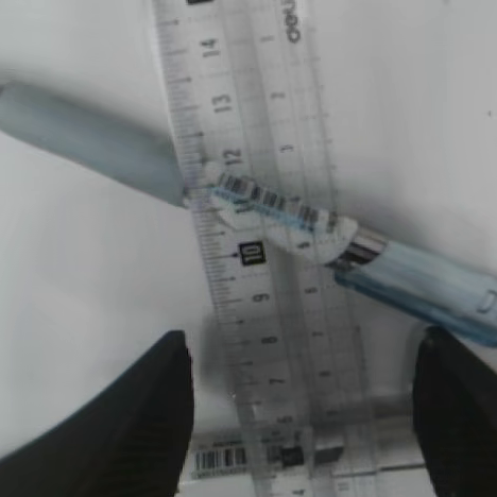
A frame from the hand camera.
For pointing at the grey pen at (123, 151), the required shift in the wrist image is up.
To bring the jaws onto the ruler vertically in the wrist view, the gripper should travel 6.3 centimetres up.
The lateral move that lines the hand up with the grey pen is 3.5 centimetres left.
